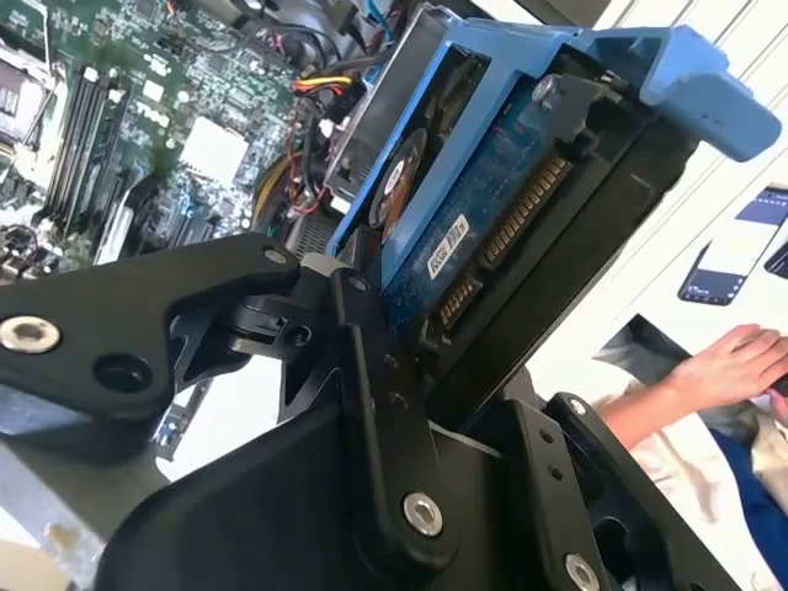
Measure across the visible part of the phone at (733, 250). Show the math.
True size ≈ 16.1 cm
Opposite edges: (700, 302), (773, 188)
Size in pixels = √((773 - 700)² + (302 - 188)²) = 135 px
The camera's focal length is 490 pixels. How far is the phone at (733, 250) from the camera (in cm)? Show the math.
Depth = focal length × true size / size in pixels = 490 × 16.1 / 135 = 58.4 cm
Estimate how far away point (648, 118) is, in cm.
8.2
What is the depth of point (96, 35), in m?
0.367
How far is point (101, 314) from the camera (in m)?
0.072
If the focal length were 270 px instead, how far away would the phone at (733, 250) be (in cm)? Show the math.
Depth = focal length × true size / size in pixels = 270 × 16.1 / 135 = 32.2 cm
